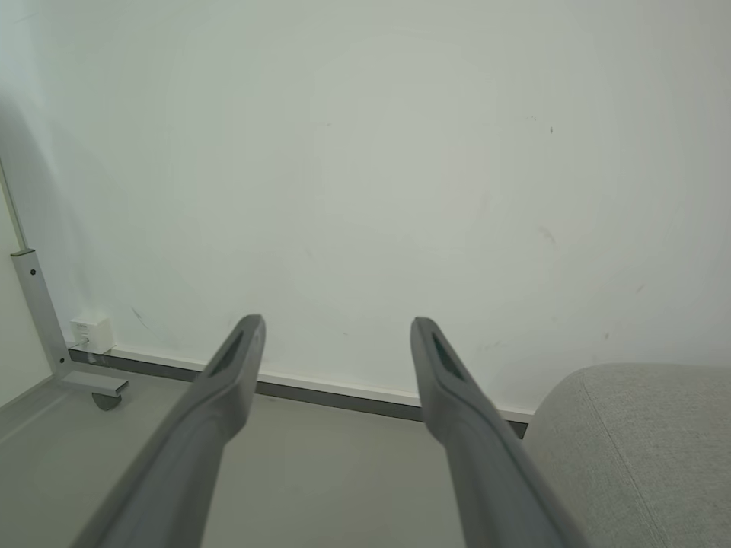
Prompt: Looking at this photo, what's the depth of the point at (387, 489)?
Response: 65.7 centimetres.

Prompt: how far the point at (682, 157) from the point at (387, 489)
Response: 71.2 centimetres.

Prompt: Distance of the point at (112, 180) from the lens?
Response: 79.7 centimetres.

Prompt: Which is nearer to the camera, would you say: the point at (682, 157) or the point at (544, 361)?
Response: The point at (682, 157).

Prompt: The point at (515, 257): more than 33 centimetres from the lens or not? Return a boolean.
Response: True

Prompt: What's the camera depth reading for the point at (566, 487)?
Response: 35.9 centimetres.

Prompt: Kindly provide the distance between the point at (342, 505) and the point at (112, 180).
Response: 82.0 centimetres.

